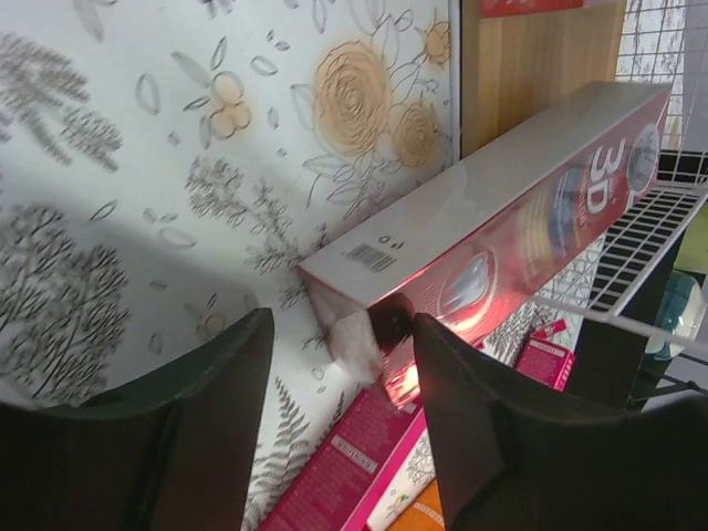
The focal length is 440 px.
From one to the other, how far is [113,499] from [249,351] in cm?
6.3

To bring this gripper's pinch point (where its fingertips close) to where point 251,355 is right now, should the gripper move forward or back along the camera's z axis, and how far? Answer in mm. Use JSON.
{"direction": "back", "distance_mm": 28}

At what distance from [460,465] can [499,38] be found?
0.177m

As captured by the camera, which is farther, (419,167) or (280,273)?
(419,167)

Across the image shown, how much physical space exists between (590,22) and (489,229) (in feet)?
0.616

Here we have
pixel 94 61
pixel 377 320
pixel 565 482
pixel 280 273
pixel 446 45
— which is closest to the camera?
pixel 565 482

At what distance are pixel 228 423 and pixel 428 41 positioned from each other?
0.162 m

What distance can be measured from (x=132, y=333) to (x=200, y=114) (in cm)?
6.4

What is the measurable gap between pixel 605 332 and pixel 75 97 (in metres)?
0.398

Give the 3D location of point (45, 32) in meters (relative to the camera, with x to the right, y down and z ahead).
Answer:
(-0.064, -0.050, 0.091)

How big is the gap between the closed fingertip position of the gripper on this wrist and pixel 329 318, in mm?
11

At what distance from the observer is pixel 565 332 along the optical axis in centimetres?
38.8

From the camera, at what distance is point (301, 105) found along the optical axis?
0.142m

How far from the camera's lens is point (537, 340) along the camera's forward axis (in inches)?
13.54

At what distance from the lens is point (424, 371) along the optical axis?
0.132 m

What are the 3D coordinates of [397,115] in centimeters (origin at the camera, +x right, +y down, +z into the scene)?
(2.1, -6.2, 17.6)

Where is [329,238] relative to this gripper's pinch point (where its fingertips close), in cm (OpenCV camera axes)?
(-0.5, -3.0, 1.7)

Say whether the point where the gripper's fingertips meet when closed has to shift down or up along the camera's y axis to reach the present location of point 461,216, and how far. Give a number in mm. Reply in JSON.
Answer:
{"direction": "up", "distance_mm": 37}

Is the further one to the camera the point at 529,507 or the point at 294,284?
the point at 294,284

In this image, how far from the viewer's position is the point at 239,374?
109mm

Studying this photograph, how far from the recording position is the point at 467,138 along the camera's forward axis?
0.662ft

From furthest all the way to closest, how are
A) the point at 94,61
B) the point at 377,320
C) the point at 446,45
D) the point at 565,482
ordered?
1. the point at 446,45
2. the point at 377,320
3. the point at 94,61
4. the point at 565,482

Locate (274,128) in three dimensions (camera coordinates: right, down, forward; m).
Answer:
(-0.022, -0.044, 0.137)

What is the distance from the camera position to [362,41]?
15.2 centimetres

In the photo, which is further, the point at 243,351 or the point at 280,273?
the point at 280,273

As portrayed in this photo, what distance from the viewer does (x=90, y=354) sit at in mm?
115

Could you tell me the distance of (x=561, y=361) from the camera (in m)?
0.329
